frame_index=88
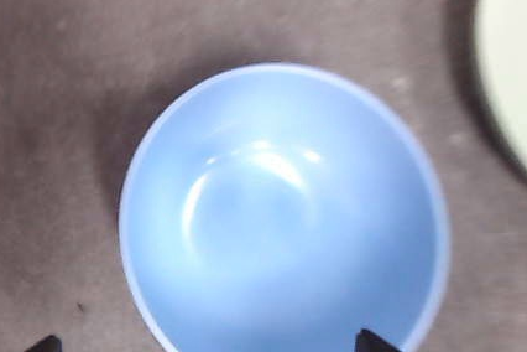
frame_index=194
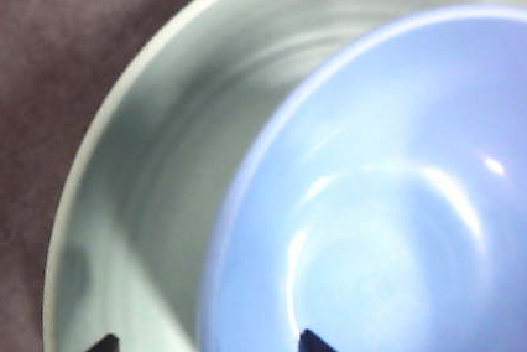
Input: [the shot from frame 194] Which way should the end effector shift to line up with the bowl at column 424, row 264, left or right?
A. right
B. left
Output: A
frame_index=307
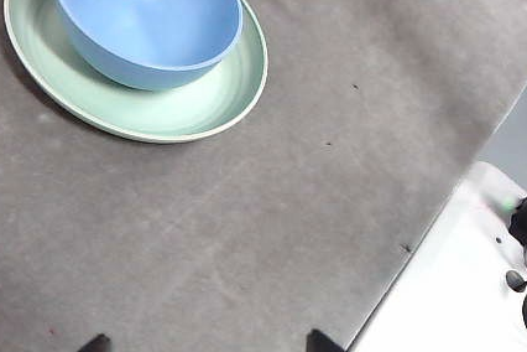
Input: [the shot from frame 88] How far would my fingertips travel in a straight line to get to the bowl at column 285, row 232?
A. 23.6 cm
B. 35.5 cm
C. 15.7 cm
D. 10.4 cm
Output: C
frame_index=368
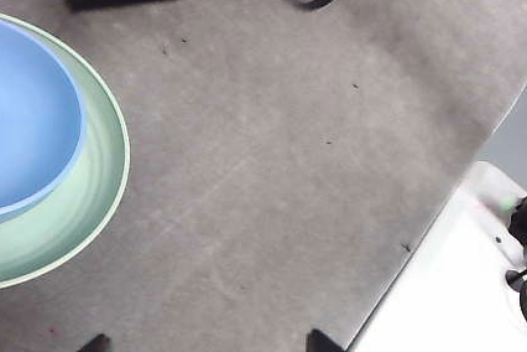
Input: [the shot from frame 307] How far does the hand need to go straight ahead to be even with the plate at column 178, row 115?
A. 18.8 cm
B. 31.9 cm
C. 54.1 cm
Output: B
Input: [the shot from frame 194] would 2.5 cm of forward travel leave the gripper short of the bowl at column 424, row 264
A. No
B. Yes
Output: B
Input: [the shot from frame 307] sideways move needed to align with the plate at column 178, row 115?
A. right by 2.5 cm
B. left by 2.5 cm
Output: B
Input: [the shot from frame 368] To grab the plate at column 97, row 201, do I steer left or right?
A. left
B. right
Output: A
